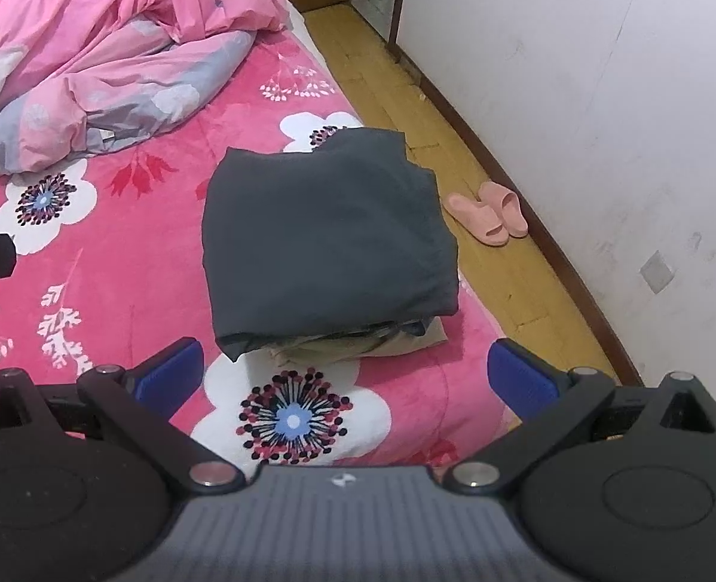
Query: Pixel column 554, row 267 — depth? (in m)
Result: Roughly 1.326 m
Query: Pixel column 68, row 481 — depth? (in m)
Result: Roughly 0.049 m
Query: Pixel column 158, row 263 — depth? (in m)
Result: Roughly 0.618 m
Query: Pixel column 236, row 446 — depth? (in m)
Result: Roughly 0.494 m
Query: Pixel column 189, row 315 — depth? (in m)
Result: Roughly 0.580 m
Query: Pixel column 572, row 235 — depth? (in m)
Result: Roughly 1.206 m
